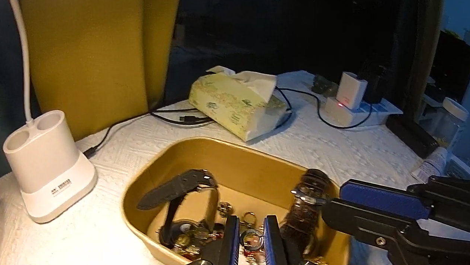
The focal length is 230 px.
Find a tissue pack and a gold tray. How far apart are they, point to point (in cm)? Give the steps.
Tissue pack: pixel (231, 98), depth ≈ 28.7 cm
Gold tray: pixel (256, 181), depth ≈ 21.9 cm
Difference across the image ≈ 10.4 cm
Depth difference = 28.7 − 21.9 = 6.8 cm
Distance = √(difference across the image² + depth difference²) = √(10.4² + 6.8²) = 12.4 cm
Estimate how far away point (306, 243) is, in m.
0.150
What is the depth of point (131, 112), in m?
0.319
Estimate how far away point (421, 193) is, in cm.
11.0
